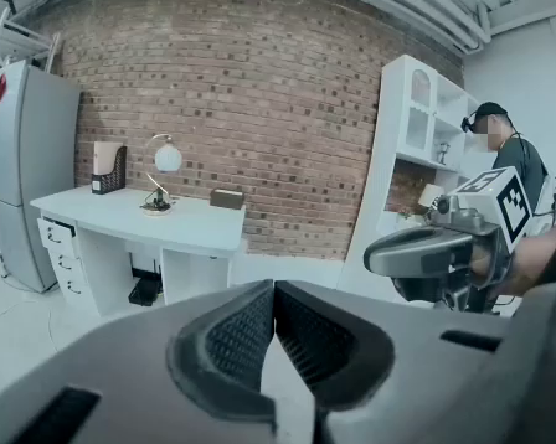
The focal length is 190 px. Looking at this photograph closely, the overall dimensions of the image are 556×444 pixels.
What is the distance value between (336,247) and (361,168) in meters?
0.660

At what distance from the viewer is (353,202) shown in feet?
4.571

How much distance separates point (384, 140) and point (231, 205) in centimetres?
108.1

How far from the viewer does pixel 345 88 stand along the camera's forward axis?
1.070 metres

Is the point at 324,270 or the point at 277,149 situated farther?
the point at 324,270

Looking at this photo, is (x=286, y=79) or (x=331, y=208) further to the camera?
(x=331, y=208)

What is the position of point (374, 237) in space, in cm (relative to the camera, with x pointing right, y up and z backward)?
(63.4, -11.5, -118.3)

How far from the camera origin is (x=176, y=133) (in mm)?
1048

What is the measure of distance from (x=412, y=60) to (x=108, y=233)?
1915mm

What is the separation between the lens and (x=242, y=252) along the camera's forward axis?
1.419 metres

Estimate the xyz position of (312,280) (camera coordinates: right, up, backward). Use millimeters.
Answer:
(288, -504, -1580)

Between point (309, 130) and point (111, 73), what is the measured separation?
153.7 centimetres

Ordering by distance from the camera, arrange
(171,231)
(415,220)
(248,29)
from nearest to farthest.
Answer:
(171,231), (248,29), (415,220)

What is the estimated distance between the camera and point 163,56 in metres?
0.828

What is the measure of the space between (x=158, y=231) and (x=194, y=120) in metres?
0.771

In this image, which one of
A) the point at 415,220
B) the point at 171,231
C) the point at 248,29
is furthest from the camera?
the point at 415,220

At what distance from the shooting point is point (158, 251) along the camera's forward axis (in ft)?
4.178

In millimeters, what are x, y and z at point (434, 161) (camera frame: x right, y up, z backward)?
(1106, 379, -1052)

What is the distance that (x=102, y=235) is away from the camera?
88.5 centimetres

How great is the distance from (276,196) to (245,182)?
236 millimetres

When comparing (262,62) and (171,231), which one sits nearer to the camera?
(171,231)

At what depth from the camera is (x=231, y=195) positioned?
1.122m

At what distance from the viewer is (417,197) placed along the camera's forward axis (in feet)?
4.747
